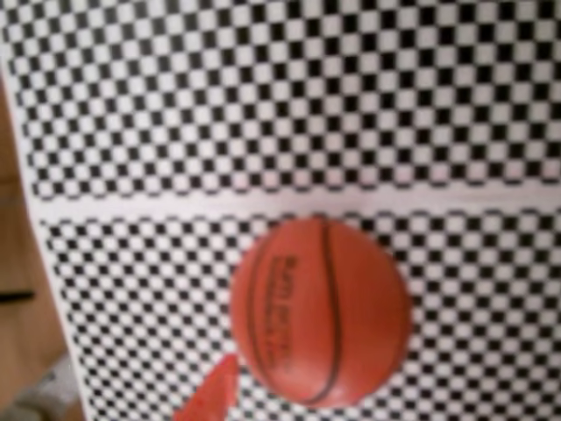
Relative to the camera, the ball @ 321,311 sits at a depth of 3.0 in.
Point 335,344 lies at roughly 3.0 in from the camera.
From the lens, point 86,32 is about 4.8 in away.
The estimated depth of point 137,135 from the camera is 5.0 in.
